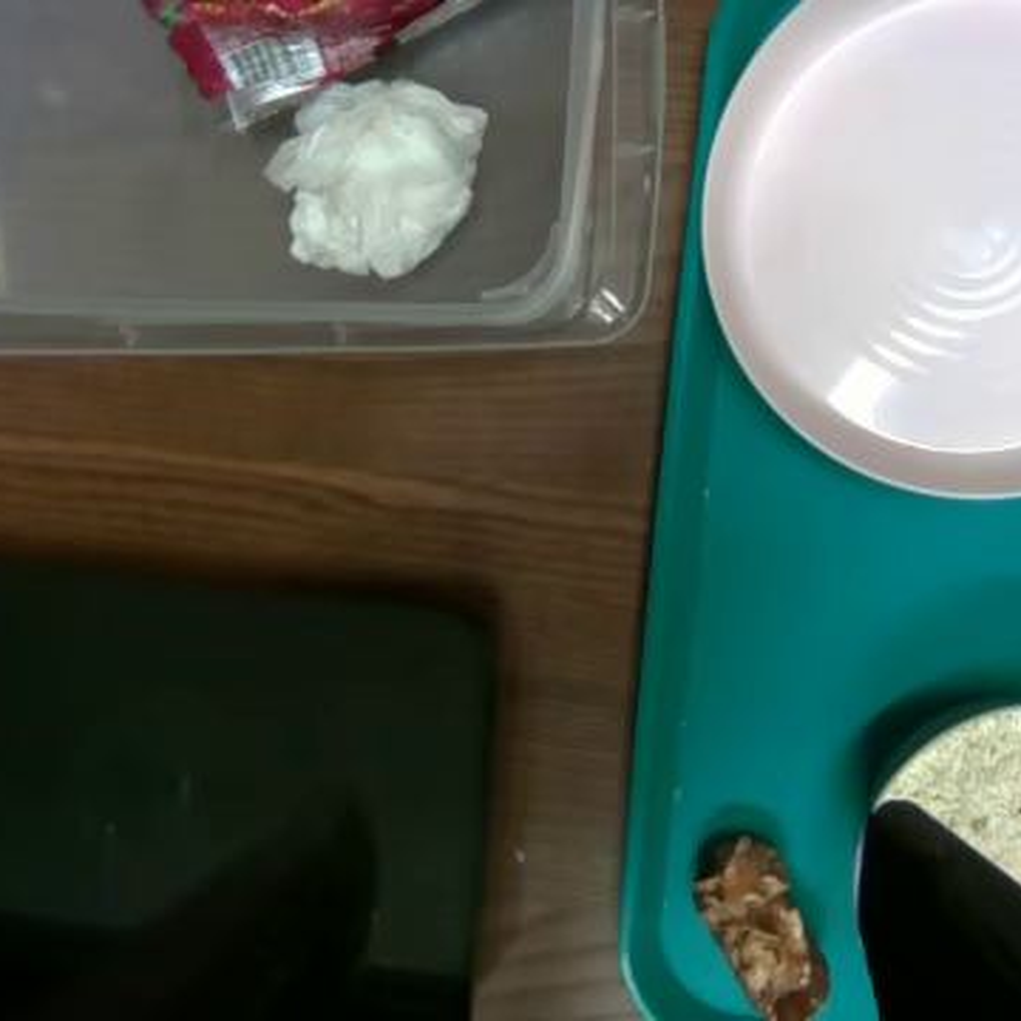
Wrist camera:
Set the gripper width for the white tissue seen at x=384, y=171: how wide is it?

That'd be about 2.8in.

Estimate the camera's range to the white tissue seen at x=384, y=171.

The camera is 11.9in from the white tissue seen at x=384, y=171.

